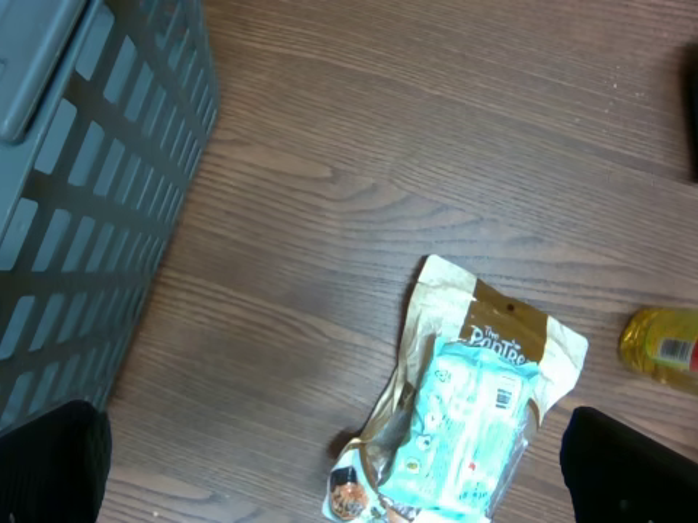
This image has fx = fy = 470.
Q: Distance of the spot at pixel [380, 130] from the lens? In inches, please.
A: Roughly 15.9 inches.
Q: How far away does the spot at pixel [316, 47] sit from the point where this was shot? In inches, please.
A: Roughly 16.0 inches.
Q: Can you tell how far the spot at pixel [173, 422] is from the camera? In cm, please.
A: Estimated at 38.0 centimeters.
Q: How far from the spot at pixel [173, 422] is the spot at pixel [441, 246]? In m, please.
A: It's about 0.265 meters.
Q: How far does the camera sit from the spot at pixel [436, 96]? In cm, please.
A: I'd estimate 40.9 centimeters.
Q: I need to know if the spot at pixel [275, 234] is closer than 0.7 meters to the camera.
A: Yes.
